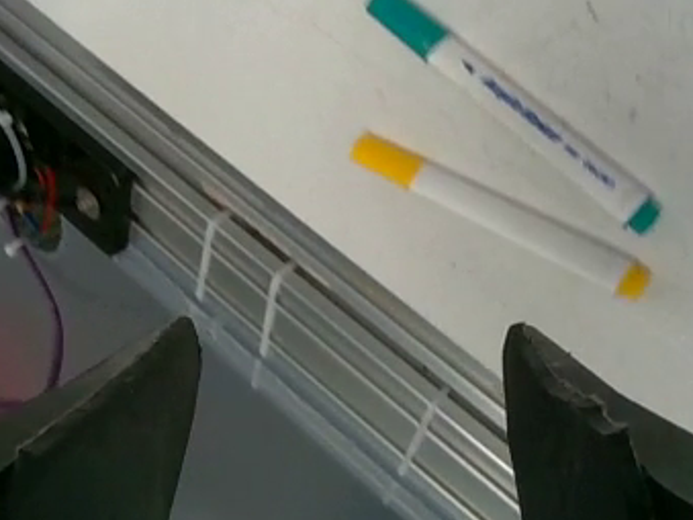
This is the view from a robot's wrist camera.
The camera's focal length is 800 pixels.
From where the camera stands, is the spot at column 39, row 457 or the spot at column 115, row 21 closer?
The nearer one is the spot at column 39, row 457.
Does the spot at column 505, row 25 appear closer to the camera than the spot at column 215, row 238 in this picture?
yes
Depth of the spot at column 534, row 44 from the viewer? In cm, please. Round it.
Around 26 cm.
